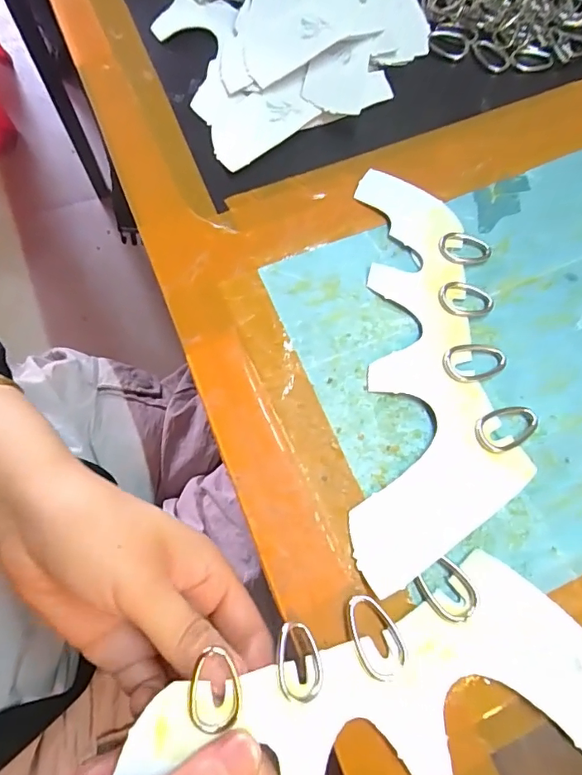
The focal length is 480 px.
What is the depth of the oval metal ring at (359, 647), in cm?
20.4
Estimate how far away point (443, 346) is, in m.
0.24
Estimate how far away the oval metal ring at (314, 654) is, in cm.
19.2
